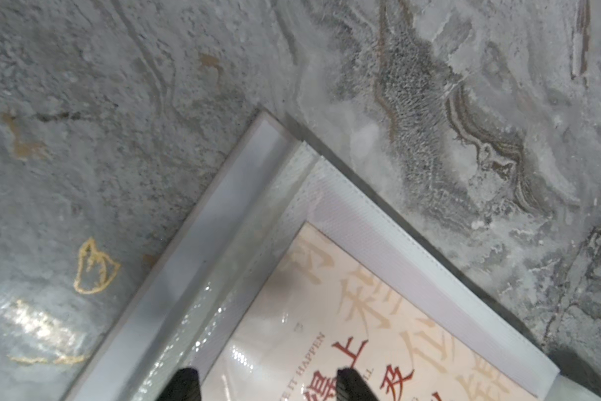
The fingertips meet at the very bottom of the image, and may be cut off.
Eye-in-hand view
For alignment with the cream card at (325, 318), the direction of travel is right.
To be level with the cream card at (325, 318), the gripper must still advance 30 mm.
